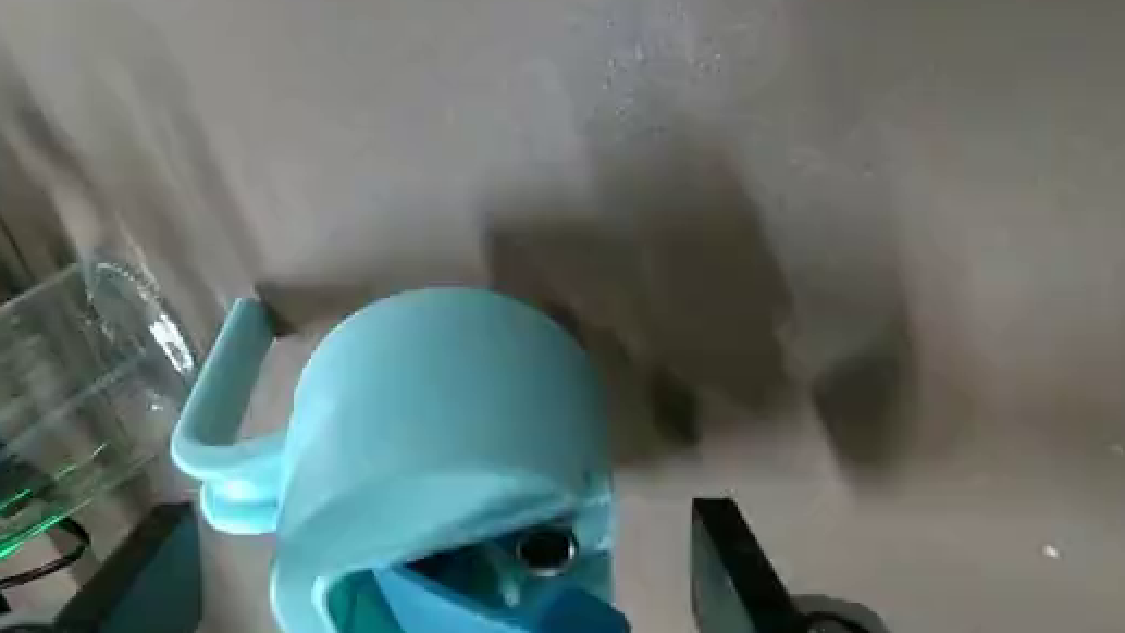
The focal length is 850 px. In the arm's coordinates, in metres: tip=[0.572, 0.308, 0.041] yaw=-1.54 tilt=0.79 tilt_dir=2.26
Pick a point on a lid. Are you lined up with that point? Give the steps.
Lid: pixel (442, 505)
Where the gripper would land if lowered vertically: (450, 509)
Offset right in the picture ≈ 0.011 m
Offset up in the picture ≈ 0.022 m
Picture right, in the arm's axes = (cos(yaw), sin(yaw)) = (cos(-1.54), sin(-1.54)) = (0.031, -1.000)
Picture up, in the arm's axes = (-sin(yaw), cos(yaw)) = (1.000, 0.031)
Move = offset right × picture right + offset up × picture up = 0.011 × (0.031, -1.000) + 0.022 × (1.000, 0.031) = (0.022, -0.010) m
New position = tip + move = (0.572, 0.308) + (0.022, -0.010) = (0.594, 0.298) m
Distance to move = √(0.022² + (-0.010)²) = 0.024 m
Lined up (within 0.02 m)? 0.024 ≥ 0.02, so no
